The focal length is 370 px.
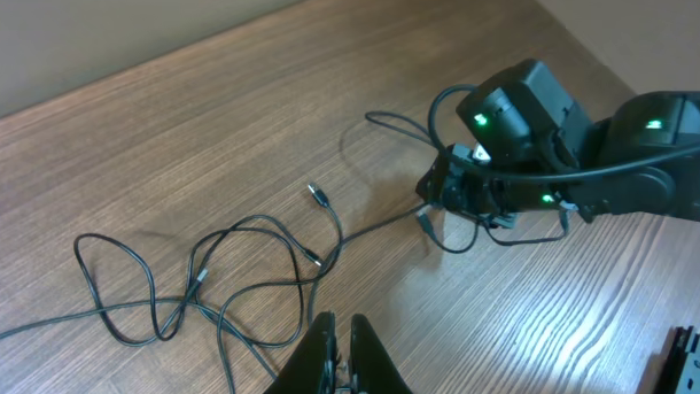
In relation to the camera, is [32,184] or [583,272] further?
[583,272]

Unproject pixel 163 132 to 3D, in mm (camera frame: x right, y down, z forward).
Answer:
(-214, -74, 423)

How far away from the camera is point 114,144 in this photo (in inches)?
15.82

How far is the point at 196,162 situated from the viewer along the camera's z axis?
0.422 m

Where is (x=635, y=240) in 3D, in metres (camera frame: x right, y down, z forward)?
(0.450, 0.069, 0.586)

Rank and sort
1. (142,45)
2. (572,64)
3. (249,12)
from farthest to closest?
(572,64) > (249,12) > (142,45)

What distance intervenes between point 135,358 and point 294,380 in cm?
34.6

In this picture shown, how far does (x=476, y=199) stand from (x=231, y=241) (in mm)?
261

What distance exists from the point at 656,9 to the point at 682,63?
0.364 feet

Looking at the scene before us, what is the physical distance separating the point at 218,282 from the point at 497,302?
33.4 cm

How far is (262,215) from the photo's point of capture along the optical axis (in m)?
0.418

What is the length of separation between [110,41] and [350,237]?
34.8 cm

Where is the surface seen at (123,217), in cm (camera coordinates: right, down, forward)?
(-23.1, 2.1, 37.4)

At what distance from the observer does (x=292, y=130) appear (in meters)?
0.478

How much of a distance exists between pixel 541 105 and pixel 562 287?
0.345m

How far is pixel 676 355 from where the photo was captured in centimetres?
50.5

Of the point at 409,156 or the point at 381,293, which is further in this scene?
the point at 409,156

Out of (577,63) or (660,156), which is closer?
(660,156)

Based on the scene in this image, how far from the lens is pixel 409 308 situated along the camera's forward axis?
0.427 m

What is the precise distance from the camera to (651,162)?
0.231 metres

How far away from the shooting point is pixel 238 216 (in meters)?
0.411

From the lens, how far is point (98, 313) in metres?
0.335

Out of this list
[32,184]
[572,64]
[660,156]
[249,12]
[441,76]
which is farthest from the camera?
[572,64]
